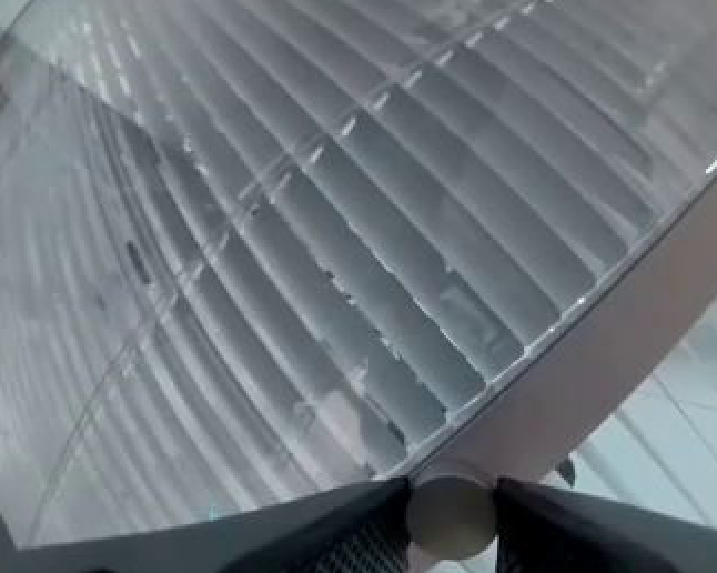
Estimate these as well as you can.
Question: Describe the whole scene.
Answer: A large grey, ribbed surface with glossy highlights fills most of the view, crossed by a thin curved line. A smooth pinkish-grey band runs along its lower right edge, with a pale, lined area beyond it. At the bottom, two dark jaws with some mesh-like texture meet around a round, dull olive-grey piece.

Question: The spot at (x=620, y=78) — depth? Tell me briefly.
Answer: I'd estimate 13.0 centimeters.

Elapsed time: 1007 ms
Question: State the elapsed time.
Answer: 1007 ms

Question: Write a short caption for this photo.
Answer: Ribbed, shiny surface above a gripper

Question: For this image, determine the depth of the spot at (x=329, y=356). Tell me briefly.
Answer: Approximately 15.4 centimeters.

Question: Which sits further from the lens, the spot at (x=533, y=216) or the small round knob @ (x=453, y=523)? Tell me briefly.
Answer: The spot at (x=533, y=216), by depth.

Question: Which of the two, the spot at (x=240, y=143) or the spot at (x=667, y=272), is further from the camera? Tell me briefly.
Answer: That would be the spot at (x=240, y=143).

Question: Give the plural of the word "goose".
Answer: Geese

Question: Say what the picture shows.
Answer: A close-up of a shiny, ribbed, translucent-looking surface with a smooth edge, with dark gripper jaws and a round, dull-coloured piece at the bottom.

